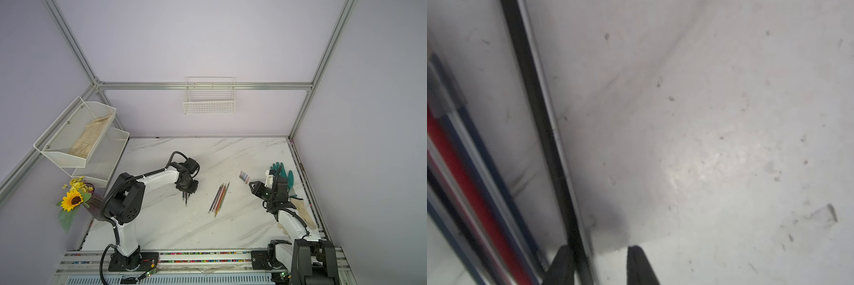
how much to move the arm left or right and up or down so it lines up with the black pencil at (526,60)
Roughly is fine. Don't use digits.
Two centimetres left; six centimetres up

